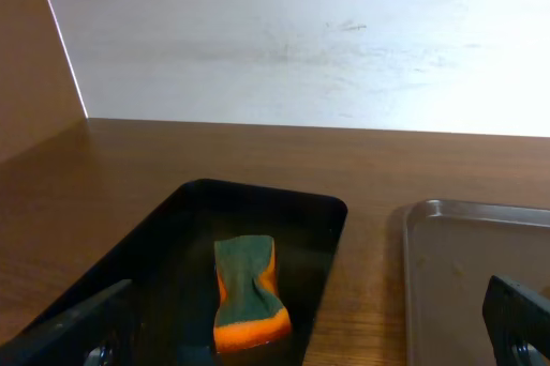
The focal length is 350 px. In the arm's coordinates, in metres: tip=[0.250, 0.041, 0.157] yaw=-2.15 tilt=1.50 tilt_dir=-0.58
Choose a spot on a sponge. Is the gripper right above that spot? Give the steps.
Sponge: pixel (251, 319)
Spot straight below the gripper: below the picture
Gap right in the picture ≈ -0.046 m
Gap up in the picture ≈ 0.100 m
Picture right, in the arm's axes = (cos(yaw), sin(yaw)) = (cos(-2.15), sin(-2.15)) = (-0.547, -0.837)
Picture up, in the arm's axes = (-sin(yaw), cos(yaw)) = (0.837, -0.547)
Move = gap right · picture right + gap up · picture up = -0.046 · (-0.547, -0.837) + 0.100 · (0.837, -0.547) = (0.109, -0.016) m
Target = tip + move = (0.250, 0.041) + (0.109, -0.016) = (0.359, 0.025) m
Length of the move = √(0.109² + (-0.016)²) = 0.110 m
Lined up (within 0.02 m)? 0.110 ≥ 0.02, so no
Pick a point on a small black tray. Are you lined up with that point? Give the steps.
Small black tray: pixel (214, 210)
Spot straight below the gripper: below the picture
Gap right in the picture ≈ -0.117 m
Gap up in the picture ≈ 0.264 m
Picture right, in the arm's axes = (cos(yaw), sin(yaw)) = (cos(-2.15), sin(-2.15)) = (-0.547, -0.837)
Picture up, in the arm's axes = (-sin(yaw), cos(yaw)) = (0.837, -0.547)
Move = gap right · picture right + gap up · picture up = -0.117 · (-0.547, -0.837) + 0.264 · (0.837, -0.547) = (0.285, -0.046) m
Target = tip + move = (0.250, 0.041) + (0.285, -0.046) = (0.535, -0.005) m
Length of the move = √(0.285² + (-0.046)²) = 0.289 m
Lined up (within 0.02 m)? 0.289 ≥ 0.02, so no
